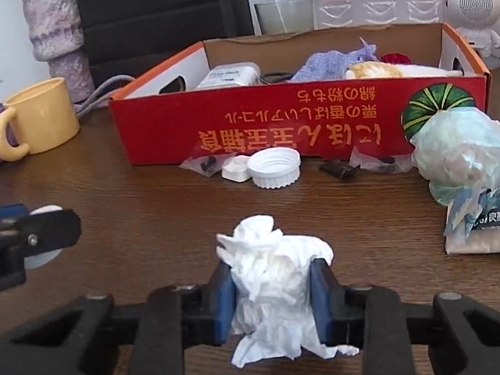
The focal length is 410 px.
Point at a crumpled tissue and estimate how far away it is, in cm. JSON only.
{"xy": [275, 295], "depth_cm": 12.9}
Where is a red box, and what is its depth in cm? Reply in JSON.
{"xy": [299, 128], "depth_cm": 32.7}
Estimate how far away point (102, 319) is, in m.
0.079
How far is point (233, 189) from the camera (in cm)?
32.6
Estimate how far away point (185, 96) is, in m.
0.334
